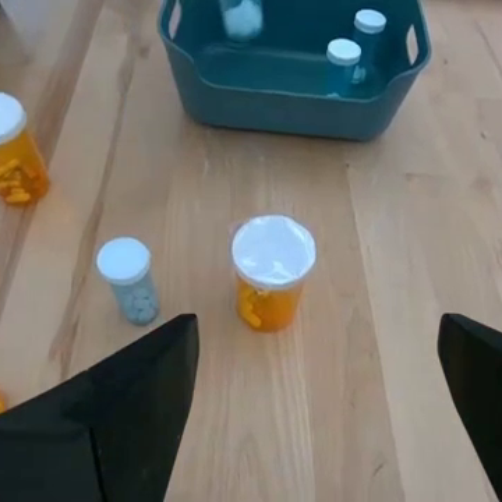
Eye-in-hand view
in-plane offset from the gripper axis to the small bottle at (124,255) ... left by 8.9 cm; down by 2.9 cm
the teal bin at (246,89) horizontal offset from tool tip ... left by 3.2 cm
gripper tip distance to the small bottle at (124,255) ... 15.6 cm
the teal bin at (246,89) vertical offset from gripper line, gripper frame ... up by 5.2 cm
